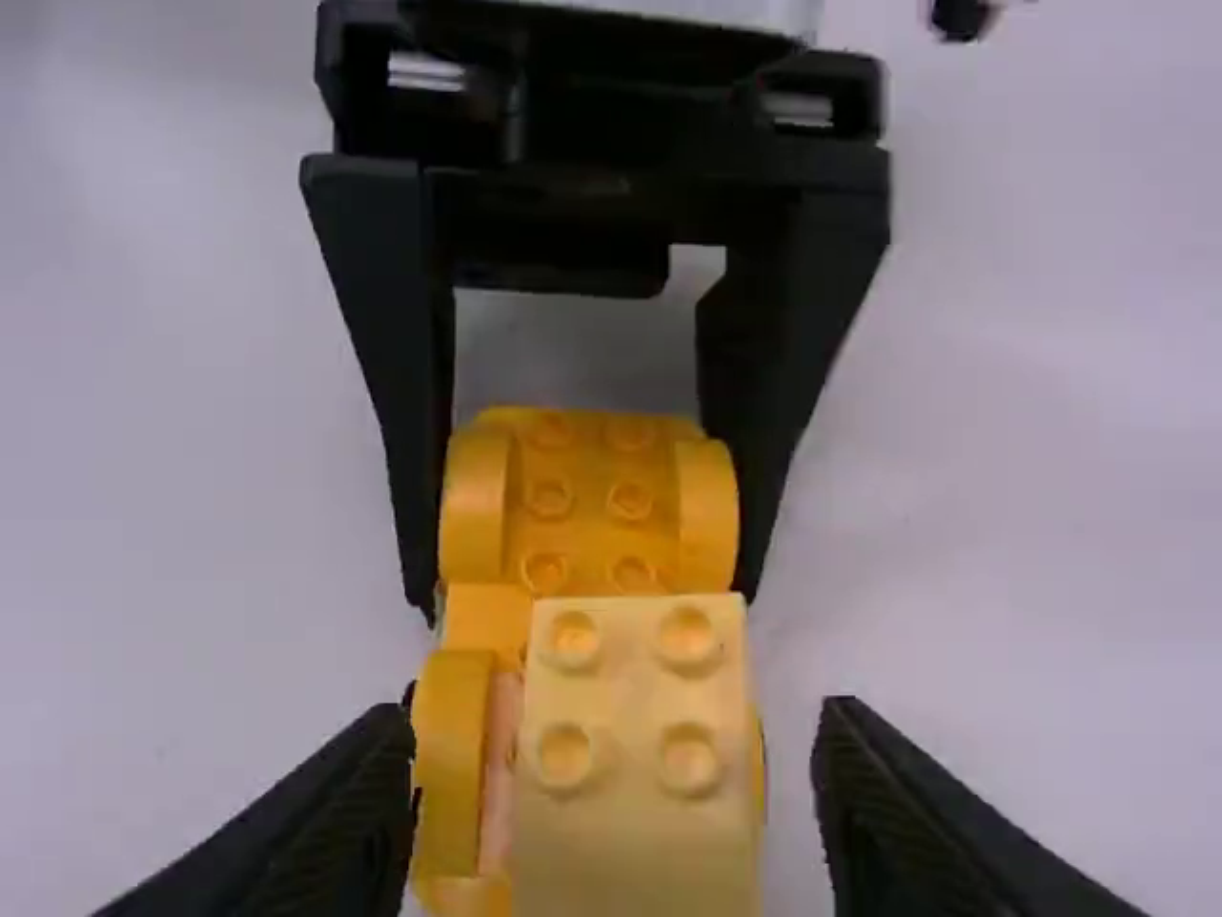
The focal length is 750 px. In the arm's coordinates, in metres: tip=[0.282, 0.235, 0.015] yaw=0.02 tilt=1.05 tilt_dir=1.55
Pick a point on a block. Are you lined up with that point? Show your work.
Block: pixel (634, 765)
Spot straight below the gripper: (614, 760)
Error right in the picture ≈ 0.003 m
Error up in the picture ≈ 0.000 m
Picture right, in the arm's axes = (cos(yaw), sin(yaw)) = (cos(0.02), sin(0.02)) = (1.000, 0.020)
Picture up, in the arm's axes = (-sin(yaw), cos(yaw)) = (-0.020, 1.000)
Move = error right · picture right + error up · picture up = 0.003 · (1.000, 0.020) + 0.000 · (-0.020, 1.000) = (0.003, 0.000) m
New position = tip + move = (0.282, 0.235) + (0.003, 0.000) = (0.285, 0.235) m
Distance to move = √(0.003² + 0.000²) = 0.003 m
Lined up (within 0.02 m)? 0.003 < 0.02, so yes
